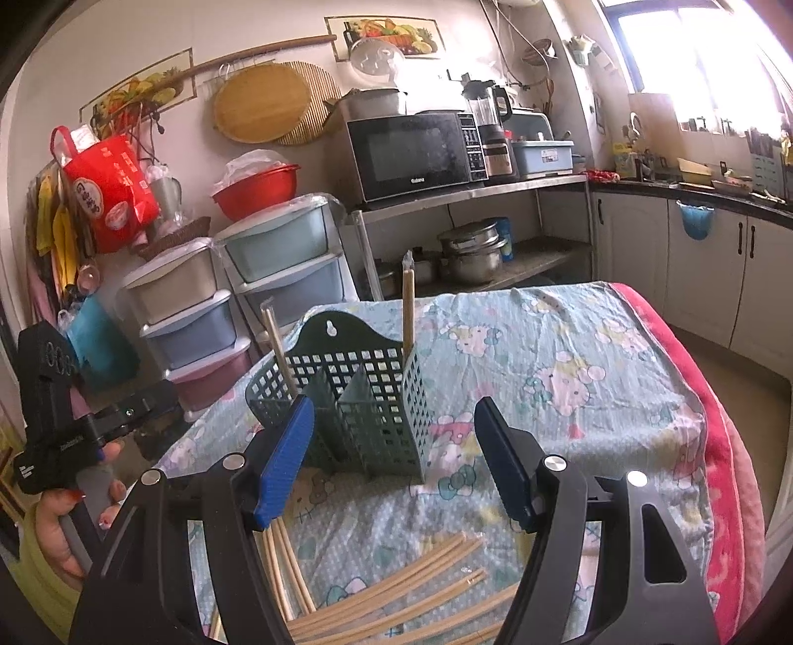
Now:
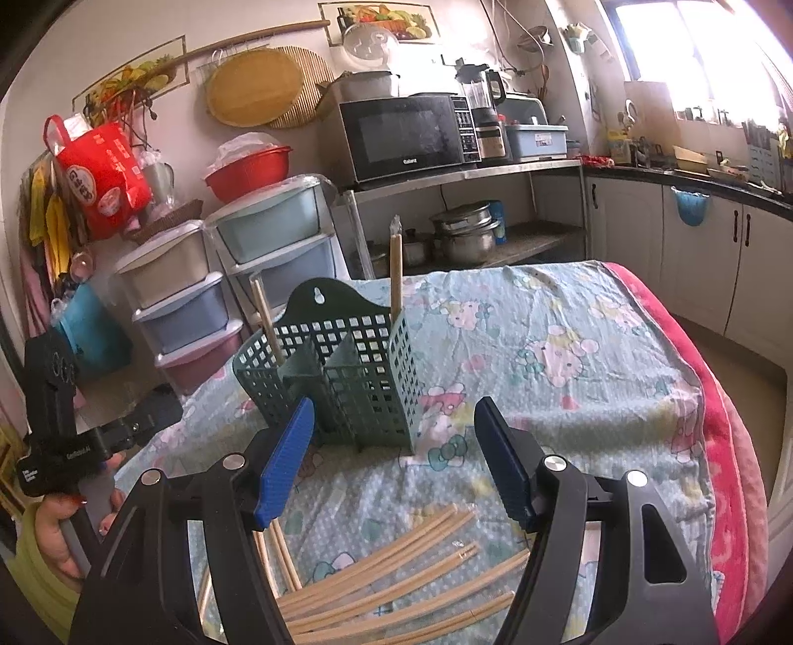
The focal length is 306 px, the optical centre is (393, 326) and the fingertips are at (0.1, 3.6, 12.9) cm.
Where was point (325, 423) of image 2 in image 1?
[336, 451]
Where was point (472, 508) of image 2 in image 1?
[480, 536]
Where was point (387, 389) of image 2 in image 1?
[399, 422]
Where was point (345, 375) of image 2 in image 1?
[358, 410]
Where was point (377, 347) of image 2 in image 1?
[389, 379]
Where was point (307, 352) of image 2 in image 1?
[319, 381]
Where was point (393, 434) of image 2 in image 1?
[404, 464]
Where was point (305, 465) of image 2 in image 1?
[317, 491]
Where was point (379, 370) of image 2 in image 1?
[392, 406]
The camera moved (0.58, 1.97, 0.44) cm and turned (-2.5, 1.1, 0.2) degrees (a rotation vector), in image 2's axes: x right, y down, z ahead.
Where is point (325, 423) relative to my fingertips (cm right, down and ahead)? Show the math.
Same point in image 1: (336, 451)
Lens distortion: too large to triangulate
Depth ≈ 29.5 cm
Right of the camera ≈ -7.0 cm
Down from the camera ≈ 10.0 cm
Offset = (right, down, depth) − fingertips = (-7.0, 10.0, 29.5) − (0.1, 3.6, 12.9) = (-7.1, 6.4, 16.6) cm
Is that point where the fingertips would close? no
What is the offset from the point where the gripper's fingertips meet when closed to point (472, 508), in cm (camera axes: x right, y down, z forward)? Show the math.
Same point in image 1: (480, 536)
Lens distortion: too large to triangulate
Depth ≈ 20.9 cm
Right of the camera ≈ 6.4 cm
Down from the camera ≈ 14.7 cm
Offset = (right, down, depth) − fingertips = (6.4, 14.7, 20.9) − (0.1, 3.6, 12.9) = (6.3, 11.1, 8.0) cm
Is that point where the fingertips would close? no
